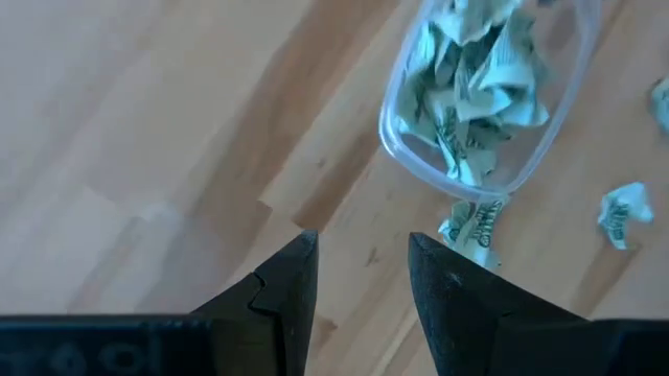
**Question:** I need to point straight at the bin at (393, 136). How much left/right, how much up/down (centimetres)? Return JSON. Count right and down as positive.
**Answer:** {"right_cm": 2.4, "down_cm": -1.7}

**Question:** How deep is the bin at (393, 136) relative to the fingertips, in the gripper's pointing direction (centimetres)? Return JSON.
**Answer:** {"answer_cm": 10.7}

